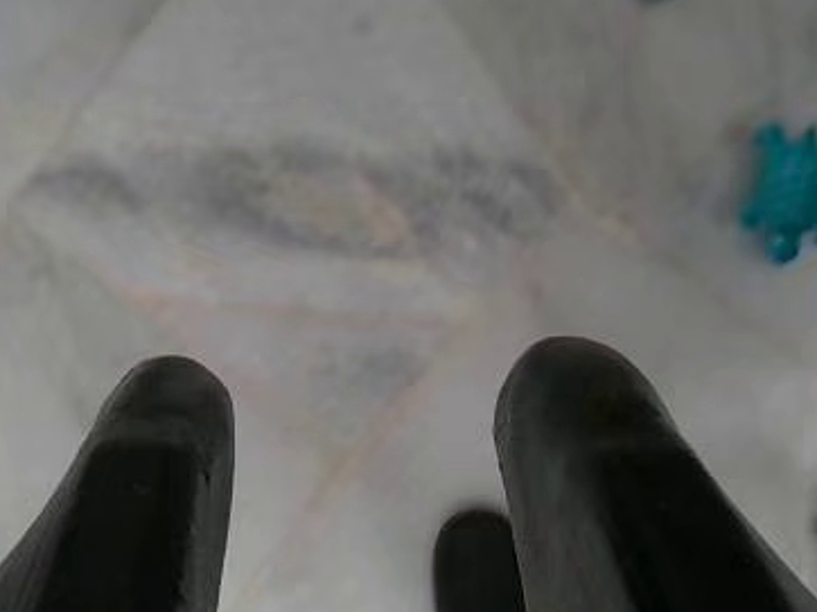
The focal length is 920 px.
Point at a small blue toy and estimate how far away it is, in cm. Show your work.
Pixel: (800, 170)
Opposite edges: (791, 260), (812, 126)
Span in pixels = √((812 - 791)² + (260 - 126)²) = 136 px
True span ≈ 8.8 cm
Distance = focal length × true span / span in pixels = 920 × 8.8 / 136 = 59.5 cm
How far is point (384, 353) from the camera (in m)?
0.643
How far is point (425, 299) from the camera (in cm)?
64.1
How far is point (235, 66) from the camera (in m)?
0.660
